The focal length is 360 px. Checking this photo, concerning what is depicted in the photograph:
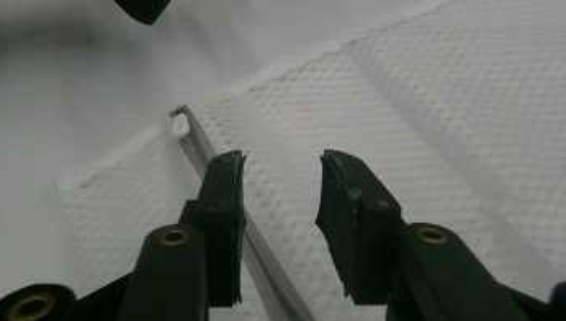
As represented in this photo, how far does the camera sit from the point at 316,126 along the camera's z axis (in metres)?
0.208

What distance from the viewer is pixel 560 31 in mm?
232

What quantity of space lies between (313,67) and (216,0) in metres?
0.114

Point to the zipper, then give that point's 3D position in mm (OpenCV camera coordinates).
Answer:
(269, 261), at (-7, 48, 168)

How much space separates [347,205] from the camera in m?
0.079

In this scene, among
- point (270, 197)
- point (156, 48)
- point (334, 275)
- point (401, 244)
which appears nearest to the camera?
point (401, 244)

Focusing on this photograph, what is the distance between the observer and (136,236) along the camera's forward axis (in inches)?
7.13

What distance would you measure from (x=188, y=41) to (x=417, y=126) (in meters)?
0.172

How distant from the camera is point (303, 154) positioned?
0.198 metres

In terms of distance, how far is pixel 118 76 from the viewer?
250 millimetres

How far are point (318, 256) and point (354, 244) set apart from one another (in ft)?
0.309

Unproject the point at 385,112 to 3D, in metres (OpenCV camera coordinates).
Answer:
(0.059, -0.028, 0.210)

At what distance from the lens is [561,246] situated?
0.529ft

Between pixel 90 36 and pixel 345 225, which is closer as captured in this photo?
pixel 345 225

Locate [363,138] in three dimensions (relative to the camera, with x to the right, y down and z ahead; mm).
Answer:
(45, -12, 202)

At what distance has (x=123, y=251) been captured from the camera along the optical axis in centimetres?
17.8

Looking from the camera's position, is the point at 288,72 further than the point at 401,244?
Yes

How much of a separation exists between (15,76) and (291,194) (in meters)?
0.241
